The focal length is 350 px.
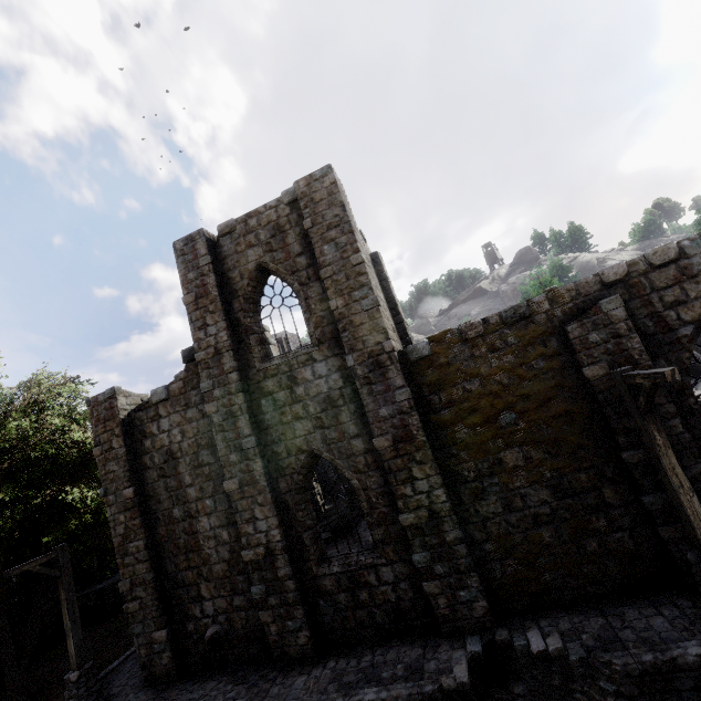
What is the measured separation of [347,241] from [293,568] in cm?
925

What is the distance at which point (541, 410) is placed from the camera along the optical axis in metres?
8.66

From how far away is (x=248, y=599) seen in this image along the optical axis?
10.3 meters

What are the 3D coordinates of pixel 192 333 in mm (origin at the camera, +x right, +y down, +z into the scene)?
(-5029, -556, 11302)

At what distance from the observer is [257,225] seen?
11454 mm

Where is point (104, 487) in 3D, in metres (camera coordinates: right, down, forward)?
(-8.17, 4.52, 11.78)

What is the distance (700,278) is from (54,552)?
19.2 meters

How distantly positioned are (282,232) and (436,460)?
8117 mm

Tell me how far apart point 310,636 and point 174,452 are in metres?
6.61

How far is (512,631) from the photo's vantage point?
7983 millimetres

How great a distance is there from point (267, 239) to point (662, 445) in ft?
36.4

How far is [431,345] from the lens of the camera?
31.2 ft

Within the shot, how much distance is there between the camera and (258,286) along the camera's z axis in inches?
451

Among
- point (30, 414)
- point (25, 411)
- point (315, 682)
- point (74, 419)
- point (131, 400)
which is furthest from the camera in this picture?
point (74, 419)

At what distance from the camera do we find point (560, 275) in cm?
5748

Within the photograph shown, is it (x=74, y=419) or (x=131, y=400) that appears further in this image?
(x=74, y=419)

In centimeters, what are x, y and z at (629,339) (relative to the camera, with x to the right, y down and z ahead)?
(634, -24, 801)

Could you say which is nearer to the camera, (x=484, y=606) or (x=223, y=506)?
(x=484, y=606)

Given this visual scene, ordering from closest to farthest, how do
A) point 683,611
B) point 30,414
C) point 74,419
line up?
point 683,611 → point 30,414 → point 74,419

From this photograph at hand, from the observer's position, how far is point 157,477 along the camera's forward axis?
37.9 ft

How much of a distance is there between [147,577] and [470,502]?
10101 millimetres

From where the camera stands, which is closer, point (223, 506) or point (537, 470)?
point (537, 470)

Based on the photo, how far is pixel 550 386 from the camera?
8.65 meters
